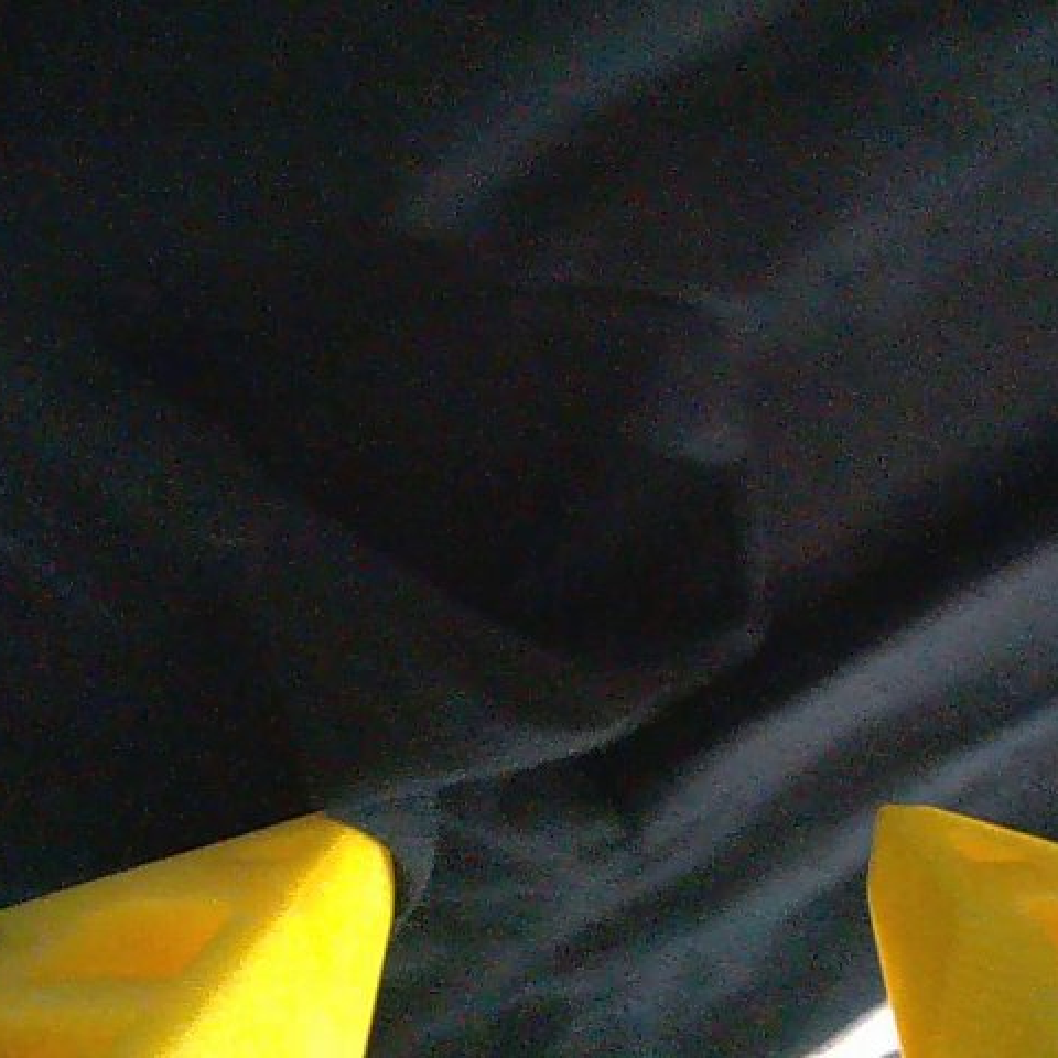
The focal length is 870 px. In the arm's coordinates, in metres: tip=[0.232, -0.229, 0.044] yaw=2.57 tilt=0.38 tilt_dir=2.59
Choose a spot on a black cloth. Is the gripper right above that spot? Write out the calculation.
Black cloth: at (602, 450)
Where the gripper would land: (554, 713)
Error right in the picture ≈ 0.007 m
Error up in the picture ≈ 0.037 m
Picture right, in the arm's axes = (cos(yaw), sin(yaw)) = (cos(2.57), sin(2.57)) = (-0.841, 0.541)
Picture up, in the arm's axes = (-sin(yaw), cos(yaw)) = (-0.541, -0.841)
Move = error right × picture right + error up × picture up = 0.007 × (-0.841, 0.541) + 0.037 × (-0.541, -0.841) = (-0.026, -0.027) m
New position = tip + move = (0.232, -0.229) + (-0.026, -0.027) = (0.206, -0.256) m
Distance to move = √((-0.026)² + (-0.027)²) = 0.037 m
Lined up (within 0.02 m)? 0.037 ≥ 0.02, so no
